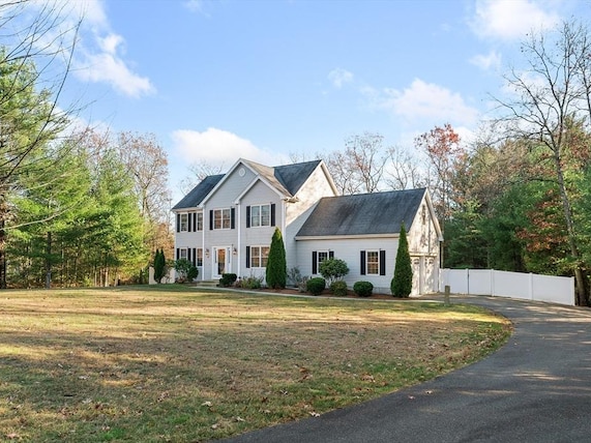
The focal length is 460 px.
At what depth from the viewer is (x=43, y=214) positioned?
79.5 ft

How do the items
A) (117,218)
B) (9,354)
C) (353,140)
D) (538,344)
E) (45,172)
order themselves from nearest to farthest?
(45,172), (9,354), (538,344), (117,218), (353,140)

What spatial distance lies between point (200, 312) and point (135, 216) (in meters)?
20.4

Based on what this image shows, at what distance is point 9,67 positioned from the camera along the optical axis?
6626 millimetres

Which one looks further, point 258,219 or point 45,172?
point 258,219

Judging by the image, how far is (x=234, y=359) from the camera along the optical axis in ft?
26.8

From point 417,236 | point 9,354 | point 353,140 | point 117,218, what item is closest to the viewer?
point 9,354

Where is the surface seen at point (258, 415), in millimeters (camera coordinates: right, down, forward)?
(-446, 2322, 5446)

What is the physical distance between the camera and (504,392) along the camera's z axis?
6645mm

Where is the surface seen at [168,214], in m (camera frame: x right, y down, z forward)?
(-12.45, -0.65, 44.51)

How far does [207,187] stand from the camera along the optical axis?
3354cm

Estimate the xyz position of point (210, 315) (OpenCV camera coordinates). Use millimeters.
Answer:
(-2690, 2969, 14425)

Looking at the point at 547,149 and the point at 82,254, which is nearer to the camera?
the point at 547,149

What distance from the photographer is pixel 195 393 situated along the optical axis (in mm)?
6146

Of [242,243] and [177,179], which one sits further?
[177,179]

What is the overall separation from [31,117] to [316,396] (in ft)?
17.3

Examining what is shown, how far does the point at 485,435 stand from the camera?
4927 mm

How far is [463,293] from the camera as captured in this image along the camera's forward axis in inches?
1051

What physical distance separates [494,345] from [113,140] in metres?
34.9

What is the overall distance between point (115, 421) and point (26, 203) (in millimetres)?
24161

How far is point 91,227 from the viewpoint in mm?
31437

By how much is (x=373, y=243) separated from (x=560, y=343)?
13782 millimetres

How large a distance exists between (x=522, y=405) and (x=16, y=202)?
24799 mm
